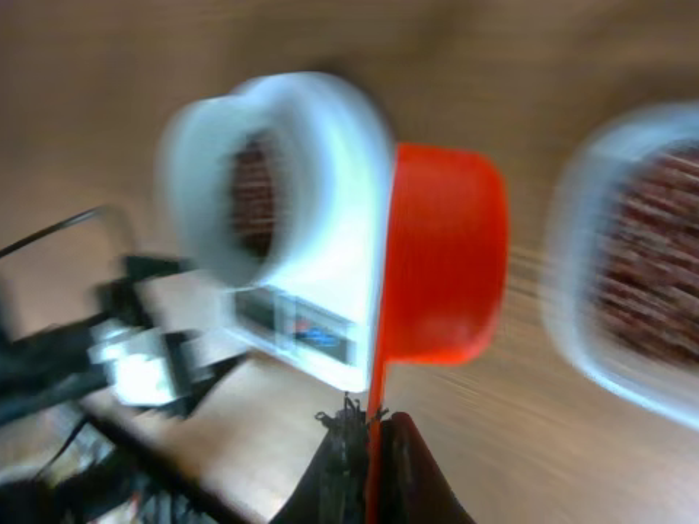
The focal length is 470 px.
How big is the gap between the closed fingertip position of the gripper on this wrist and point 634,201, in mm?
160

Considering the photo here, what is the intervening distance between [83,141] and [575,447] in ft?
1.955

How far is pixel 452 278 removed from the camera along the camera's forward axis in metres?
0.096

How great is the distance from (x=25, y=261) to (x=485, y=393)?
0.729 metres

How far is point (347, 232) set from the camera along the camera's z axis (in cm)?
30.8

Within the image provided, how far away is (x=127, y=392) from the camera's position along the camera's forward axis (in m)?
0.355

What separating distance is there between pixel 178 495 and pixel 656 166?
0.568 m

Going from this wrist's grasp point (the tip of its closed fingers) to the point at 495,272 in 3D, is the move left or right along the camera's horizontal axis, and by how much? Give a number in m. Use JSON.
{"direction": "right", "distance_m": 0.024}

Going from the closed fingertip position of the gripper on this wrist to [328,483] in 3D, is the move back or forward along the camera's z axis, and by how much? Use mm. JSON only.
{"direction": "back", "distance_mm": 31}

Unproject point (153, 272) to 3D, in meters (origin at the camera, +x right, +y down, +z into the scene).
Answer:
(-0.155, 0.009, 0.386)

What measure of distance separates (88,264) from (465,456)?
52.2 cm

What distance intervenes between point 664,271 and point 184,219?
11.64 inches

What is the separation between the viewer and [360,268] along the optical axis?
32.4 centimetres

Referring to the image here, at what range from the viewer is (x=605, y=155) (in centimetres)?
17.6

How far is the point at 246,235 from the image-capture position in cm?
34.8

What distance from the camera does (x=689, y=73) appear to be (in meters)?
0.212

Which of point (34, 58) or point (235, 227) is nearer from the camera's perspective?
point (235, 227)

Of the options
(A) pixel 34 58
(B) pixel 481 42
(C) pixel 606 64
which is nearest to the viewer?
(C) pixel 606 64

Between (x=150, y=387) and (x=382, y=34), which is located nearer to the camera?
(x=382, y=34)

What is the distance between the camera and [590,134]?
0.243 meters

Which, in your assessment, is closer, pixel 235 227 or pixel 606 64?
pixel 606 64

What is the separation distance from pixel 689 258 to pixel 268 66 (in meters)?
0.319

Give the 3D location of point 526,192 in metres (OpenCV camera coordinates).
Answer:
(0.103, -0.040, 0.269)

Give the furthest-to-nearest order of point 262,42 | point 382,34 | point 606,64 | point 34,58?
1. point 34,58
2. point 262,42
3. point 382,34
4. point 606,64

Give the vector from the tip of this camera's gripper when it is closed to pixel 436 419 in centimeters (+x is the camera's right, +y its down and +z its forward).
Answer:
(5.6, 7.8, 23.9)

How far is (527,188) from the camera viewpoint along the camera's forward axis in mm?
268

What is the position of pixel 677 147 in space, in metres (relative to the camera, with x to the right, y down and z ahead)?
(0.131, -0.046, 0.178)
